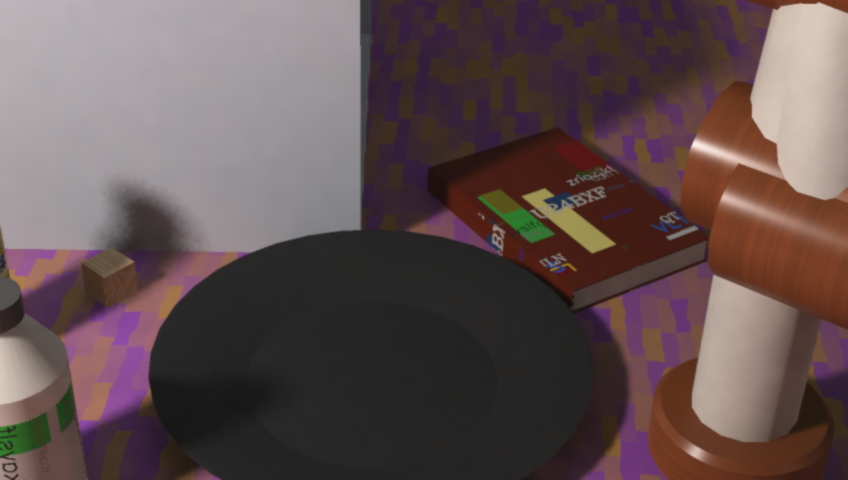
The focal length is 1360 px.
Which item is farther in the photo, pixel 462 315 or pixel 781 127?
pixel 462 315

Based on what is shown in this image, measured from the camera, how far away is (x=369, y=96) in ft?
3.674

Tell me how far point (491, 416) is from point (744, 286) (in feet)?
0.618

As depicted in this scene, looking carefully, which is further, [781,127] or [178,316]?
[178,316]

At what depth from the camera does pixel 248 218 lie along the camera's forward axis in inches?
36.19

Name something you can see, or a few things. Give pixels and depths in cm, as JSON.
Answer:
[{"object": "plate", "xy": [371, 363], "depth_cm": 83.5}]

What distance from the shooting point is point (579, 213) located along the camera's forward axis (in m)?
0.949

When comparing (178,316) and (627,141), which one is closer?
(178,316)

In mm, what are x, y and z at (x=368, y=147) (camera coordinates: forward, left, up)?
(1053, 43, 72)

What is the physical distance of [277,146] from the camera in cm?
88.7

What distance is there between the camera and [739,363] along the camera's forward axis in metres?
0.715

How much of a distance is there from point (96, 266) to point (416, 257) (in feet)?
0.683

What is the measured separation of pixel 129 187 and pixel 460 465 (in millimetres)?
306

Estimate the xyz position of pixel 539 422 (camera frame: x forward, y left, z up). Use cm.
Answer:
(77.9, -6.6, -10.4)

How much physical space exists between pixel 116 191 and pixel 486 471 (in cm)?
32.9

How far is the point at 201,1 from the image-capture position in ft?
2.717

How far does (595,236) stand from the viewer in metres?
0.926

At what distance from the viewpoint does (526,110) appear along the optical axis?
1.107 metres
